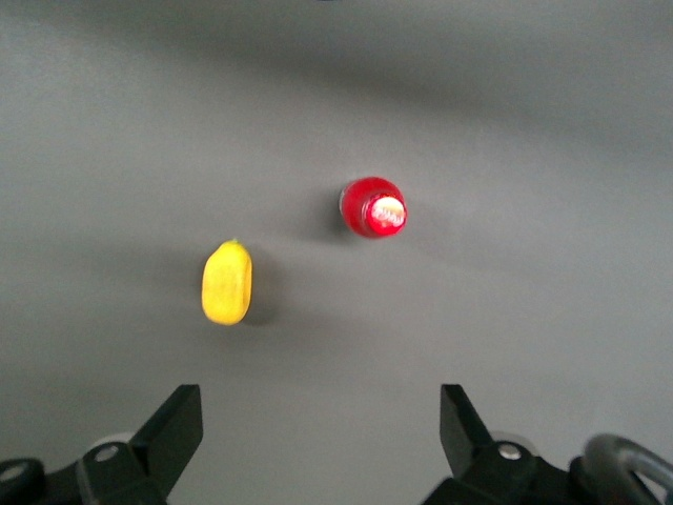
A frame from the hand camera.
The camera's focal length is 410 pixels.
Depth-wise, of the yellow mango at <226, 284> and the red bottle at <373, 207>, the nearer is the red bottle.
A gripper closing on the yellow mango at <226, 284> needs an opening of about 45 mm.
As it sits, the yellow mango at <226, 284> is 49 mm tall.
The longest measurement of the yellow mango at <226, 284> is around 83 mm.
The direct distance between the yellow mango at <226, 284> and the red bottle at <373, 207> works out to 198 mm.
